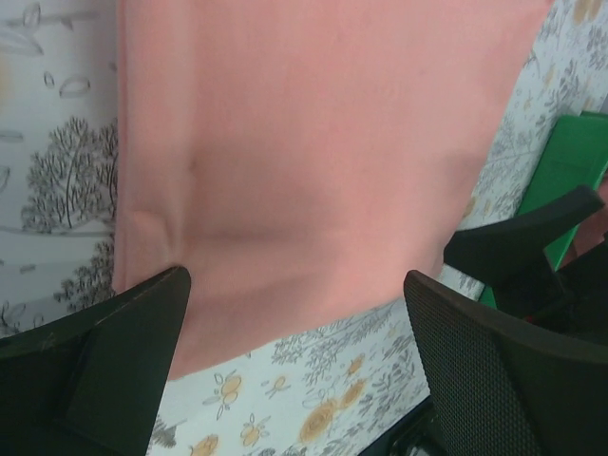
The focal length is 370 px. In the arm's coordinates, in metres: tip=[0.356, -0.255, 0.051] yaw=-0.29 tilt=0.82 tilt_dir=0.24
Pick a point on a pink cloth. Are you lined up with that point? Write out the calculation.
Pink cloth: at (307, 138)
Going straight down, the gripper lands at: (254, 251)
Offset right in the image ≈ 0.030 m
Offset up in the image ≈ 0.046 m
Image right, in the arm's axes = (cos(yaw), sin(yaw)) = (cos(-0.29), sin(-0.29)) = (0.958, -0.286)
Image up, in the arm's axes = (-sin(yaw), cos(yaw)) = (0.286, 0.958)
Move = offset right * image right + offset up * image up = 0.030 * (0.958, -0.286) + 0.046 * (0.286, 0.958) = (0.042, 0.035) m
Goal = tip + move = (0.356, -0.255) + (0.042, 0.035) = (0.398, -0.220) m
Length of the move = sqrt(0.042^2 + 0.035^2) = 0.055 m
Lined up (within 0.02 m)? 0.055 >= 0.02, so no
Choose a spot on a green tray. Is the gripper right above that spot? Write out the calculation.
Green tray: at (573, 161)
Going straight down, the gripper lands at: (254, 251)
Offset right in the image ≈ 0.392 m
Offset up in the image ≈ -0.036 m (measured in the arm's xy plane; from this camera angle, the point appears above the landing spot)
Image right, in the arm's axes = (cos(yaw), sin(yaw)) = (cos(-0.29), sin(-0.29)) = (0.958, -0.286)
Image up, in the arm's axes = (-sin(yaw), cos(yaw)) = (0.286, 0.958)
Move = offset right * image right + offset up * image up = 0.392 * (0.958, -0.286) + (-0.036) * (0.286, 0.958) = (0.365, -0.147) m
Goal = tip + move = (0.356, -0.255) + (0.365, -0.147) = (0.721, -0.402) m
Length of the move = sqrt(0.365^2 + (-0.147)^2) = 0.393 m
Lined up (within 0.02 m)? 0.393 >= 0.02, so no
